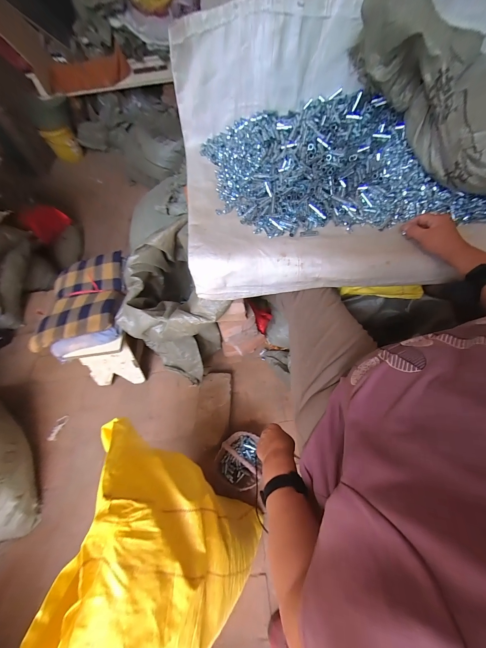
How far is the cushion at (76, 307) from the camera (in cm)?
80.7
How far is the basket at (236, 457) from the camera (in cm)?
72.9
